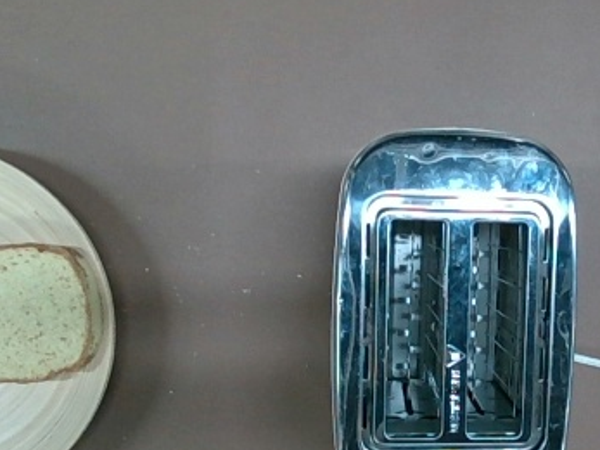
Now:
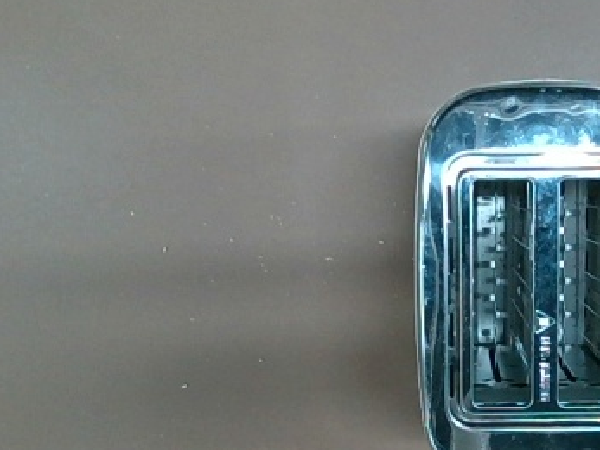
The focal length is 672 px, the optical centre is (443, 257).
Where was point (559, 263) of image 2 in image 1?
[470, 301]
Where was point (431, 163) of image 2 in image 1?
[352, 201]
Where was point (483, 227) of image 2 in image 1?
[399, 264]
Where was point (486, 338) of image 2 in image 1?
[400, 372]
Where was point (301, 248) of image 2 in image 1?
[219, 279]
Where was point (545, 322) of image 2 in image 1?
[456, 356]
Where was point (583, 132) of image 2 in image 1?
[495, 178]
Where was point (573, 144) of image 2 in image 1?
[485, 189]
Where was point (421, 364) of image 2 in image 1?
[335, 395]
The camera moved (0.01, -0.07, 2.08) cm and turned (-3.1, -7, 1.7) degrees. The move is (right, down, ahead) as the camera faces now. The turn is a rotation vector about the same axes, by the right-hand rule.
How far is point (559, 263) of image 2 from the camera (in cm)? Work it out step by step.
Match in image 1: (470, 301)
Lens distortion: small
Corrected for the turn = (470, 301) rotated by (3.1, 7, -1.7) degrees = (554, 263)
Shift in x = 554 - 559 = -5 px, too small to triangulate
Estimated depth: about 40.4 cm
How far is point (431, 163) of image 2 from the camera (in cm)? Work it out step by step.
Match in image 1: (352, 201)
Lens distortion: small
Corrected for the turn = (352, 201) rotated by (3.1, 7, -1.7) degrees = (432, 166)
Shift in y = 166 - 163 = 3 px, too small to triangulate
Estimated depth: about 39.8 cm
